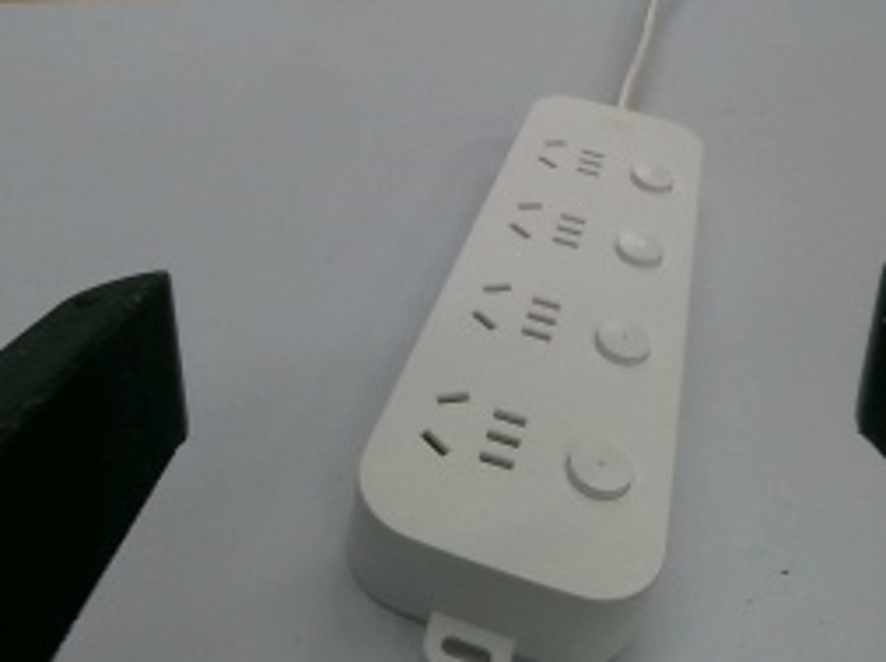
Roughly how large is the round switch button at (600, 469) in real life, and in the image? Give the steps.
Physical span ~ 1.4 cm
Edge pixels: (569, 469), (632, 469)
Span in the image = 632 - 569 = 63 px
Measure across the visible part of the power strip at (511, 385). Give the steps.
Physical span ~ 6.8 cm
Edge pixels: (403, 369), (677, 410)
Span in the image = sqrt((677 - 403)**2 + (410 - 369)**2) = 277 px
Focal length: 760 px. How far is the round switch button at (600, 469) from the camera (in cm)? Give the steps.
Distance from the camera = focal length * physical span / span in the image = 760 * 1.4 / 63 = 16.9 cm
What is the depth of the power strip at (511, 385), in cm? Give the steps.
Distance from the camera = focal length * physical span / span in the image = 760 * 6.8 / 277 = 18.7 cm
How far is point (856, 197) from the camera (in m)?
0.329
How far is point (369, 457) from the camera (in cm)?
16.9
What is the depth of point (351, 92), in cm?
35.2
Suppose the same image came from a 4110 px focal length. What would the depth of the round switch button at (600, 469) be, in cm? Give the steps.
Distance from the camera = focal length * physical span / span in the image = 4110 * 1.4 / 63 = 91.3 cm
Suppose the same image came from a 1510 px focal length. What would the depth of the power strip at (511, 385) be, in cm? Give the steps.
Distance from the camera = focal length * physical span / span in the image = 1510 * 6.8 / 277 = 37.1 cm
